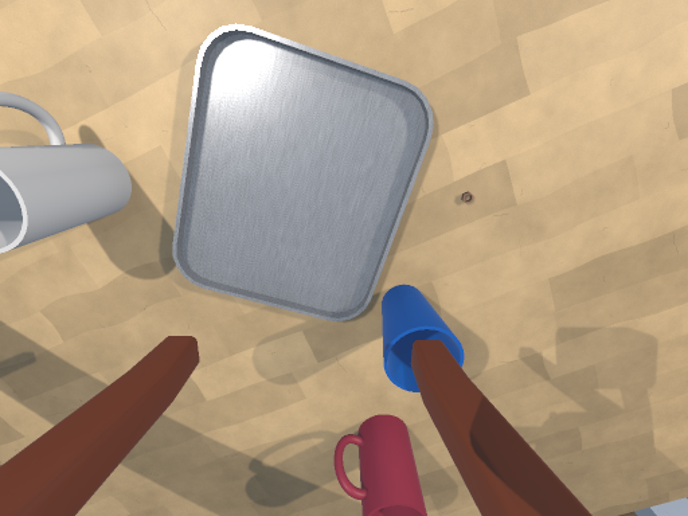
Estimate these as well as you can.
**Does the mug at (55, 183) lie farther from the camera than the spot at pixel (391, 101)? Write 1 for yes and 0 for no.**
0

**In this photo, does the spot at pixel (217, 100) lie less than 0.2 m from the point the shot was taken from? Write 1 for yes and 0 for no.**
0

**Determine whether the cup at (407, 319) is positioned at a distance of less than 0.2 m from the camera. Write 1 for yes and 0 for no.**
0

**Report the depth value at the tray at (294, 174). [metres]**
Around 0.309 m

